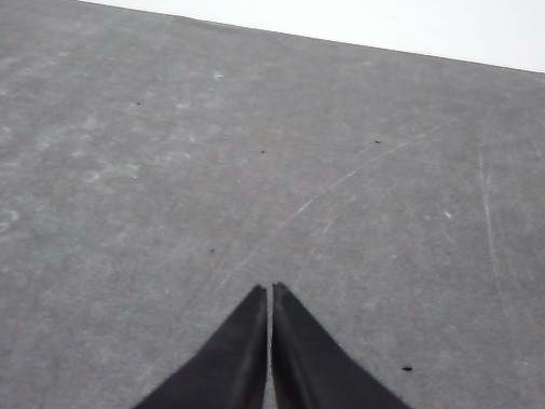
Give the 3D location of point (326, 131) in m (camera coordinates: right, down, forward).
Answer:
(0.051, -0.069, 0.457)

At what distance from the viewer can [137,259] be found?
0.29 meters

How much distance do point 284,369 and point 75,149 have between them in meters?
0.33

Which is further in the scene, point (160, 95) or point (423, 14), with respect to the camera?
point (423, 14)

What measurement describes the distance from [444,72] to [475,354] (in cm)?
45.8

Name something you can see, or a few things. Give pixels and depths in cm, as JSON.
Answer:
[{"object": "tabletop", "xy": [239, 142], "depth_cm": 41.6}]

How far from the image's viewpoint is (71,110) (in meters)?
0.42

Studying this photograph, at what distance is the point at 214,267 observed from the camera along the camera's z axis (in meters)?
0.29

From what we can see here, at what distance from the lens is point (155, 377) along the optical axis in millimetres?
229

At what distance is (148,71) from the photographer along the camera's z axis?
0.52 metres

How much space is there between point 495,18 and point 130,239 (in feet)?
1.93

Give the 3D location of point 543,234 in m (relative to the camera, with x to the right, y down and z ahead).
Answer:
(0.200, 0.022, 0.365)

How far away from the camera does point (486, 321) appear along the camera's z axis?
287 mm

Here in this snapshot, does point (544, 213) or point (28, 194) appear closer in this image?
point (28, 194)

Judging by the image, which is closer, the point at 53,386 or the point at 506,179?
the point at 53,386

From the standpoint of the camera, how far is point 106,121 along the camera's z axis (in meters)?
0.42

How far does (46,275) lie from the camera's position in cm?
27.0

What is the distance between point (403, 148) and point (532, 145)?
0.14 m
